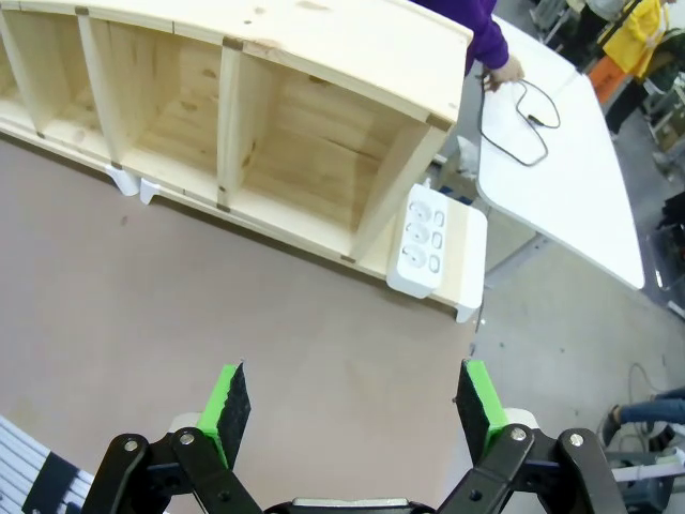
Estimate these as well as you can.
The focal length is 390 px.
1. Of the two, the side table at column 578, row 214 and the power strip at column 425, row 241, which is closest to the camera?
the power strip
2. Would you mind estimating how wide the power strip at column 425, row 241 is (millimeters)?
69mm
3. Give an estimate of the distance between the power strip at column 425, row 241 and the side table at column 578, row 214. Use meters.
0.601m
